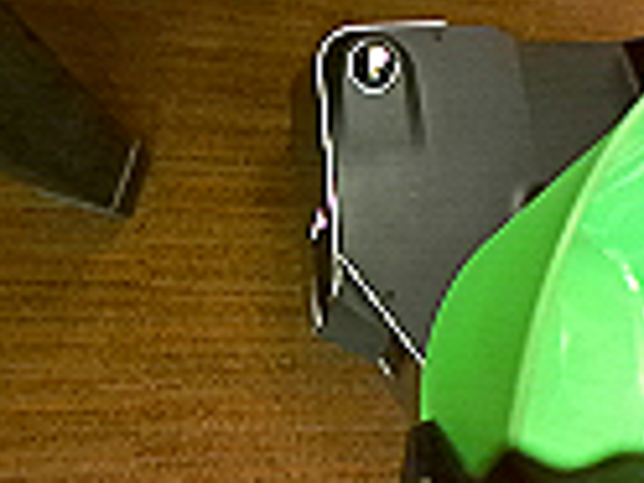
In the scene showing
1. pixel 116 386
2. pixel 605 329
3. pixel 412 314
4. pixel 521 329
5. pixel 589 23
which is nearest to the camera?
pixel 521 329

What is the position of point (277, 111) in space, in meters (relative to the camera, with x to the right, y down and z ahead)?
(-0.069, -0.207, 0.758)

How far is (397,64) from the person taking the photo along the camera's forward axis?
1.577 ft

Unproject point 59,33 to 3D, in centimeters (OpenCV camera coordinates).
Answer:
(-38.7, -30.9, 72.9)

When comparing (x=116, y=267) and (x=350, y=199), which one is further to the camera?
(x=116, y=267)

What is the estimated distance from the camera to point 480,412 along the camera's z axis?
0.105 meters

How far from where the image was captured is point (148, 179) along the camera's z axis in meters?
0.733

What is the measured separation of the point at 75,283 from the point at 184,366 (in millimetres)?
198

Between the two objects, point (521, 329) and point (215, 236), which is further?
point (215, 236)

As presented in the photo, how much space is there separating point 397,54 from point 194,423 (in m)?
0.584

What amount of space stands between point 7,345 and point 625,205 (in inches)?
31.29

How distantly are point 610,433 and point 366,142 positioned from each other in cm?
35.1

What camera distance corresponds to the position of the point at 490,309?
0.116 m

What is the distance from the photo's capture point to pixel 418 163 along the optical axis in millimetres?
462

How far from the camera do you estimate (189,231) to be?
734 mm

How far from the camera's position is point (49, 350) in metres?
0.710

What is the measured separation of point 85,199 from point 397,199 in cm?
42.4

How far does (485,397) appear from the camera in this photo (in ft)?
0.343

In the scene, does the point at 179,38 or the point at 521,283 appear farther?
the point at 179,38

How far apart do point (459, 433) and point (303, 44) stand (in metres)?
0.759

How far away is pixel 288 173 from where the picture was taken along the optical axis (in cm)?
75.3

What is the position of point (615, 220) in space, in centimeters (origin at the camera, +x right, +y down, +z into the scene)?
(10.6, -0.8, 16.2)

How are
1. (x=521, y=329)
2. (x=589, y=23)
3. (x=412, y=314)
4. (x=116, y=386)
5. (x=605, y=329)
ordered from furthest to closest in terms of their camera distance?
(x=589, y=23) → (x=116, y=386) → (x=412, y=314) → (x=605, y=329) → (x=521, y=329)
